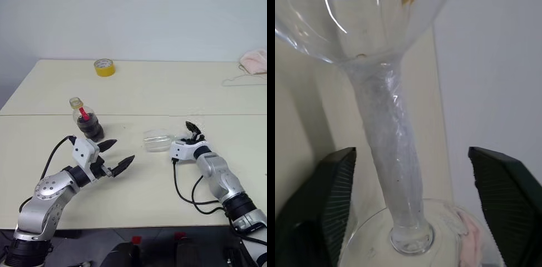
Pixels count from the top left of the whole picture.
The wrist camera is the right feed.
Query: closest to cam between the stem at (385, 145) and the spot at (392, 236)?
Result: the stem at (385, 145)
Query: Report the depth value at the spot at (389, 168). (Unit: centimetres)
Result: approximately 9.7 centimetres
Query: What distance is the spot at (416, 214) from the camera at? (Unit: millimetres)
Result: approximately 105 millimetres
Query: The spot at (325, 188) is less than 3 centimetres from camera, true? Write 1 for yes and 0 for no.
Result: 0
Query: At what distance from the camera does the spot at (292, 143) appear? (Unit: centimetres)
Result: approximately 7.9 centimetres
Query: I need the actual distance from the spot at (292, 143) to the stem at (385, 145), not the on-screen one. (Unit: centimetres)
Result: approximately 3.7 centimetres
